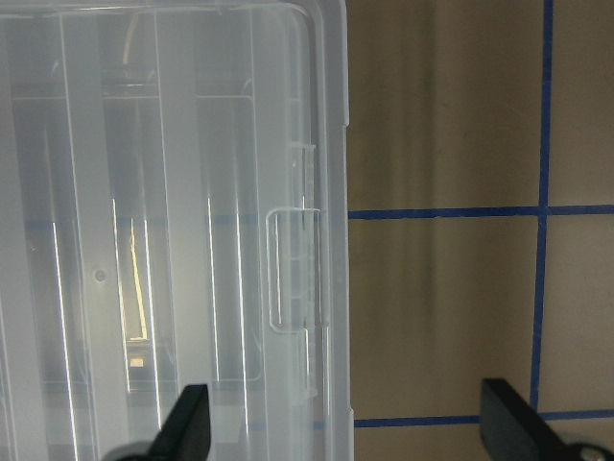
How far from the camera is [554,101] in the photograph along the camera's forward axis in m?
0.474

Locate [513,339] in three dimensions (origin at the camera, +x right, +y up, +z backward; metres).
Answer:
(0.232, -0.124, -0.506)

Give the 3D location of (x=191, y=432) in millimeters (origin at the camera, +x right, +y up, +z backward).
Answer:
(-33, -56, -124)

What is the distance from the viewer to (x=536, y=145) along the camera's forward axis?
0.479 metres

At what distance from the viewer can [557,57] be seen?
468 mm

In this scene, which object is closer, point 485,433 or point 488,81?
point 485,433

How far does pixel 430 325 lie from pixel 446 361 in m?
0.048

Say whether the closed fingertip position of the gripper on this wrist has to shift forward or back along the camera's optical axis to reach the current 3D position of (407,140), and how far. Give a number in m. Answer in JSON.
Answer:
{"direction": "forward", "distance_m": 0.316}

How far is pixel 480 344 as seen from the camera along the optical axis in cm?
50.6

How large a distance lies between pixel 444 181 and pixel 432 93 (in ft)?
0.305

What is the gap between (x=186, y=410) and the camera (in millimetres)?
127

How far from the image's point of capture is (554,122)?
0.477 m

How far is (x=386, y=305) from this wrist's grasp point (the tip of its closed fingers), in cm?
34.7

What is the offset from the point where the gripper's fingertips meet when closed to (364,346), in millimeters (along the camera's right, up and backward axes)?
(50, -73, -343)

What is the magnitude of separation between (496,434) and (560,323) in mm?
438

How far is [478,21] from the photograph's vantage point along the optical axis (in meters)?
0.462

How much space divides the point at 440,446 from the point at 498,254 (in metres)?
0.232

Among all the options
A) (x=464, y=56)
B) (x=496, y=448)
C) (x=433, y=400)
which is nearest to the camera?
(x=496, y=448)

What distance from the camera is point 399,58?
1.528ft

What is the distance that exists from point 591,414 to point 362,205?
14.44 inches

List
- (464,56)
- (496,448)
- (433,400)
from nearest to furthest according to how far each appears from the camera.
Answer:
(496,448) < (464,56) < (433,400)

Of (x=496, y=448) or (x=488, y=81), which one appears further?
(x=488, y=81)

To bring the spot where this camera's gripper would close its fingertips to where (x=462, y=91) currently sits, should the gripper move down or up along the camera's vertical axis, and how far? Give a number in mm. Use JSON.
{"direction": "up", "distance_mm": 204}

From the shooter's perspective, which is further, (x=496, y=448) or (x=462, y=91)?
(x=462, y=91)

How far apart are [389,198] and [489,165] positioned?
113 mm

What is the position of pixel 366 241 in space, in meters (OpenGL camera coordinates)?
(0.063, -0.012, -0.489)

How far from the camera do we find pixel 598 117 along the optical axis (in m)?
0.476
